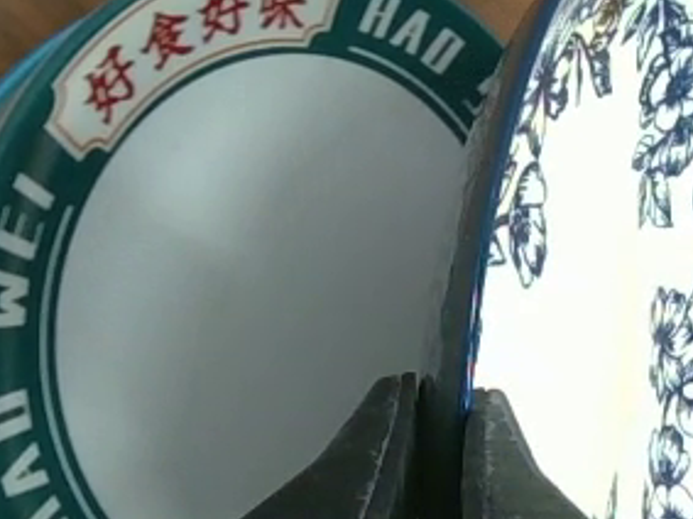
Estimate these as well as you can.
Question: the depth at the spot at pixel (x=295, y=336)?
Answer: Close to 23.9 centimetres.

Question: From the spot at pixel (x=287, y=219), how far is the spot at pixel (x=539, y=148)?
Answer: approx 6.5 centimetres

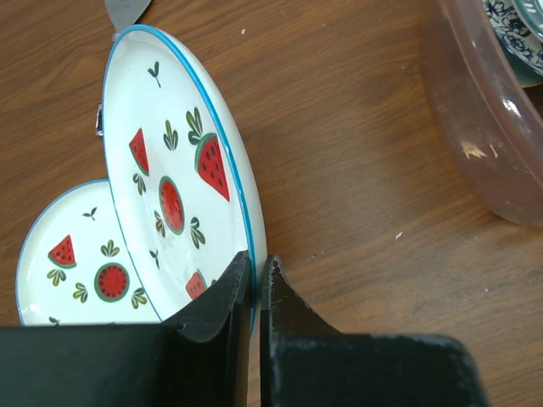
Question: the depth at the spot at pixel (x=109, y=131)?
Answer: Close to 24.4 centimetres.

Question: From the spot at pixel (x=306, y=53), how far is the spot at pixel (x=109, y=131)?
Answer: approx 21.4 centimetres

